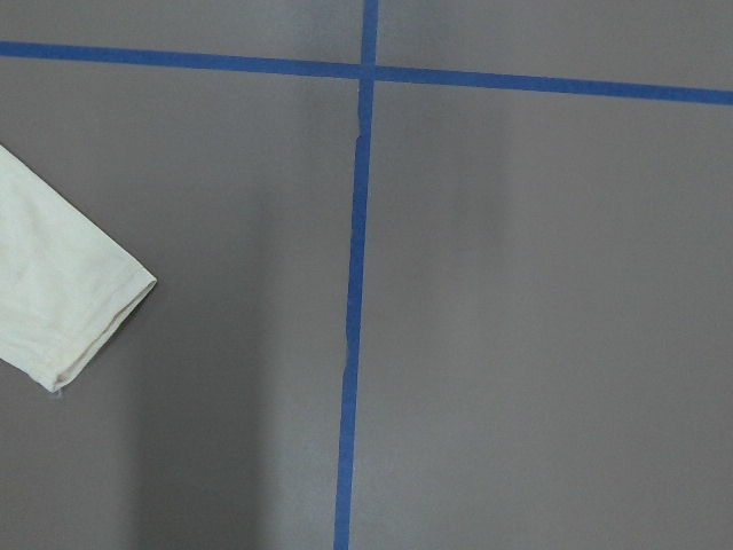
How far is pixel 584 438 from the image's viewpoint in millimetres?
366

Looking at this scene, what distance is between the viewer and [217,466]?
35.6 centimetres

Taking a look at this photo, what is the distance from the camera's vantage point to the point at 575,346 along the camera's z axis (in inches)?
14.42

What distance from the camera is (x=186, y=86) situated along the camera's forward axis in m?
0.356

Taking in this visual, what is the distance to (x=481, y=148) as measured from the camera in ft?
1.195

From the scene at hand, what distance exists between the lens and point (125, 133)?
1.163 ft

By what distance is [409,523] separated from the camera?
36.1 centimetres

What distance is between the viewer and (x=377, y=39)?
36.2 cm

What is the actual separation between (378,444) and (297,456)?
5.6 centimetres

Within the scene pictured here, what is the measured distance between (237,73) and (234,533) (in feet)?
1.016

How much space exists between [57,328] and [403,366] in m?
0.230

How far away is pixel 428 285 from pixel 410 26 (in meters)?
0.178

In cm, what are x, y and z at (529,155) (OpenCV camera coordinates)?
(11.2, -8.1, 36.6)

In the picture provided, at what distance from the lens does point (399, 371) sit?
361 millimetres

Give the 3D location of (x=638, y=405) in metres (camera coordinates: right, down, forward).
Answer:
(0.188, 0.092, 0.368)

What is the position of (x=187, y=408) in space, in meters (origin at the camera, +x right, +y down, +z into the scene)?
(-0.121, 0.091, 0.355)

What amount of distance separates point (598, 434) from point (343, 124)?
277mm

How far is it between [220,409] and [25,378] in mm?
131
